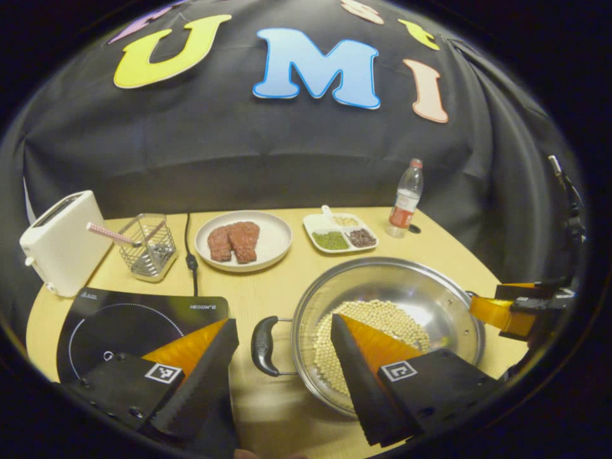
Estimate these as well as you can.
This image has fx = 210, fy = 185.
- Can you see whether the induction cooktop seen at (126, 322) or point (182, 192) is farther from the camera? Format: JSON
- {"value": "point (182, 192)"}
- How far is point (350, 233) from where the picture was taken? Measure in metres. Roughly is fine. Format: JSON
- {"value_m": 0.50}
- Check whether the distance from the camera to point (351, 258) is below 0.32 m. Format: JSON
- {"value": false}
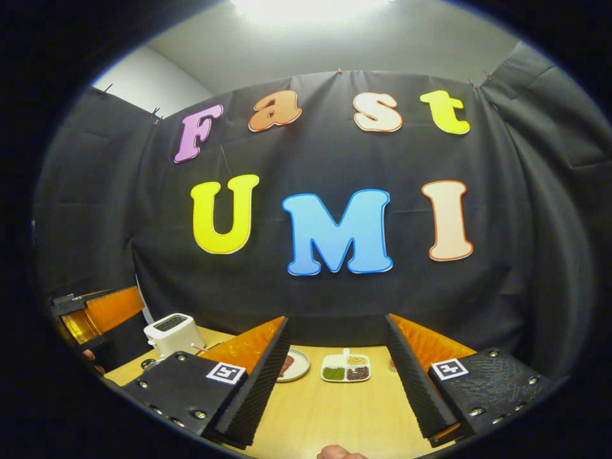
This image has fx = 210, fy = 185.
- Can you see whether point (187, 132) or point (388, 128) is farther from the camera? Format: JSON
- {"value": "point (187, 132)"}
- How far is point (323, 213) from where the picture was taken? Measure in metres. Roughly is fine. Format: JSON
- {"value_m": 0.64}
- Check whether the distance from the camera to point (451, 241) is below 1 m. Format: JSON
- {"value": true}
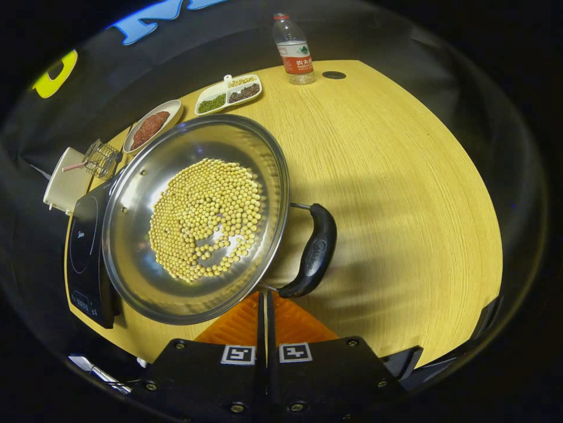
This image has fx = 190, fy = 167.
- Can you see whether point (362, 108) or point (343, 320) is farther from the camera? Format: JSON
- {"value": "point (362, 108)"}
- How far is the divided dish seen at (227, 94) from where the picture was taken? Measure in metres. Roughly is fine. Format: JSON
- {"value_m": 0.34}
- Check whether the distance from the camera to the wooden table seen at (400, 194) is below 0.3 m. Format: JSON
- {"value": true}
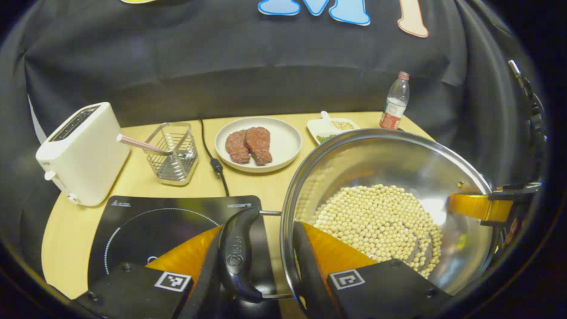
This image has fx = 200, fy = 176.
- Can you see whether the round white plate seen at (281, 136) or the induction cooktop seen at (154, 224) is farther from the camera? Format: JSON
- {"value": "round white plate"}
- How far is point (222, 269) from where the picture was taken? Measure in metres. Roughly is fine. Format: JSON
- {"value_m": 0.09}
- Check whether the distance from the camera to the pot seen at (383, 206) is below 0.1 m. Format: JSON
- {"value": false}
